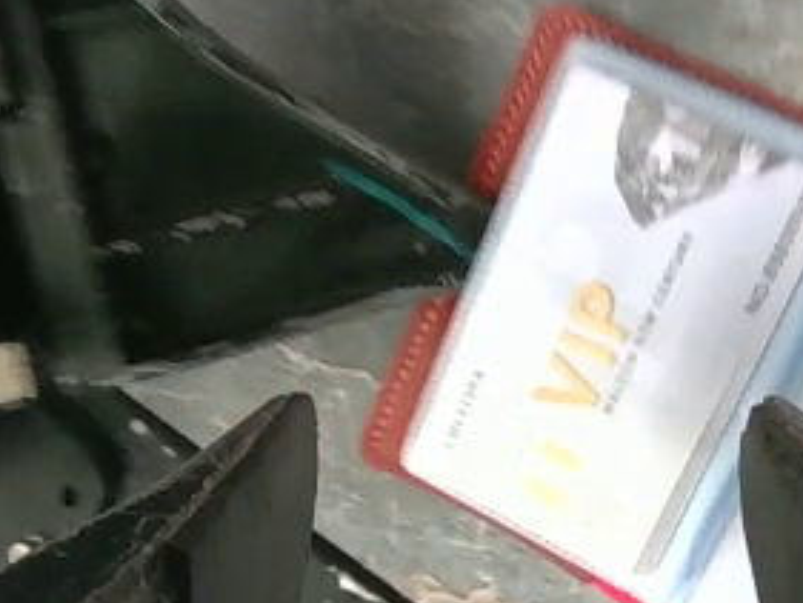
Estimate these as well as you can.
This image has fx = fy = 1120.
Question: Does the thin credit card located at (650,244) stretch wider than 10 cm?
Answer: No.

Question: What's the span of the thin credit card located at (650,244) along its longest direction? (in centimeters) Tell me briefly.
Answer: Estimated 9.2 cm.

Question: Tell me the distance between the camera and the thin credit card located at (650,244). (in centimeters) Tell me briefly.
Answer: That's 20.8 cm.

